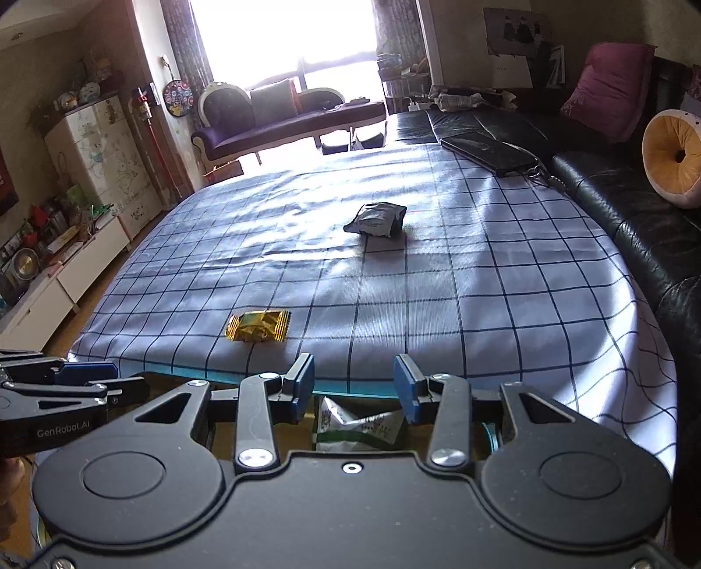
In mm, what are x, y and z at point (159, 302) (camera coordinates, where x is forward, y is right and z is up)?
(341, -232, -21)

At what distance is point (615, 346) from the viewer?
0.164 meters

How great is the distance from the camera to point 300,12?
7.116 feet

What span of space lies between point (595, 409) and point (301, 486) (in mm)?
174

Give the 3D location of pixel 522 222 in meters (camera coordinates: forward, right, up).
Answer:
(0.310, 0.177, 0.067)

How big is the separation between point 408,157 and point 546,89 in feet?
6.614

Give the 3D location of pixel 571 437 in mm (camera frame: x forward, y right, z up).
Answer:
(54, 47, -33)

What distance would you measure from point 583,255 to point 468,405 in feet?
0.882

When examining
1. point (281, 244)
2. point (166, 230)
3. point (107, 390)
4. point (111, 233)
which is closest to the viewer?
point (107, 390)

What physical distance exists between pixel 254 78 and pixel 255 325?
325.1cm

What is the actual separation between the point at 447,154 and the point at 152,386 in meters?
0.493

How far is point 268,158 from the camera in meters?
2.968

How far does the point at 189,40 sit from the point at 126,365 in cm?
323.8

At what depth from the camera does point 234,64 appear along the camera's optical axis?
2.498m

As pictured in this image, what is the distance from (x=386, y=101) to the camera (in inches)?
95.37

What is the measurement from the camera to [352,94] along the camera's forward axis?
2.708 m

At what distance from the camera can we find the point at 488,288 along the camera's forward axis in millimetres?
256

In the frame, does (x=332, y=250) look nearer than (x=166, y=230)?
Yes

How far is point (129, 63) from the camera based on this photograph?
1.750 metres

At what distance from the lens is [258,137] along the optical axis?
2434 mm

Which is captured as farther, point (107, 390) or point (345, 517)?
point (107, 390)

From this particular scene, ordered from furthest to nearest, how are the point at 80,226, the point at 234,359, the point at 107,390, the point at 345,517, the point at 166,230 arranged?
1. the point at 80,226
2. the point at 166,230
3. the point at 234,359
4. the point at 107,390
5. the point at 345,517

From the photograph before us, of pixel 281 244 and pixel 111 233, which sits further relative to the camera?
pixel 111 233
